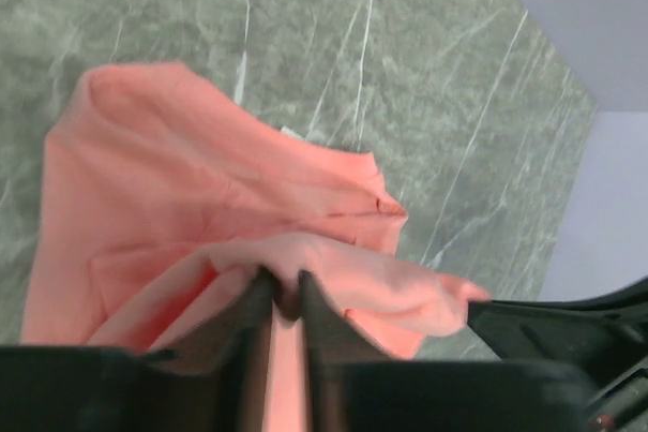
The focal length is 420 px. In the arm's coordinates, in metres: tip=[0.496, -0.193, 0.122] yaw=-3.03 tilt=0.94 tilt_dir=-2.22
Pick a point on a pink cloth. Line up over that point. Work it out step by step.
Pink cloth: pixel (175, 193)
Where the gripper would land: (287, 278)
Gap right in the image ≈ 0.004 m
Gap up in the image ≈ 0.018 m
Image right, in the arm's axes = (cos(yaw), sin(yaw)) = (cos(-3.03), sin(-3.03)) = (-0.994, -0.111)
Image up, in the arm's axes = (-sin(yaw), cos(yaw)) = (0.111, -0.994)
Move = gap right * image right + gap up * image up = 0.004 * (-0.994, -0.111) + 0.018 * (0.111, -0.994) = (-0.002, -0.018) m
Target = tip + move = (0.496, -0.193) + (-0.002, -0.018) = (0.494, -0.211) m
Distance to move = sqrt((-0.002)^2 + (-0.018)^2) = 0.018 m
Lined up before moving (within 0.02 m)? 0.018 < 0.02, so yes
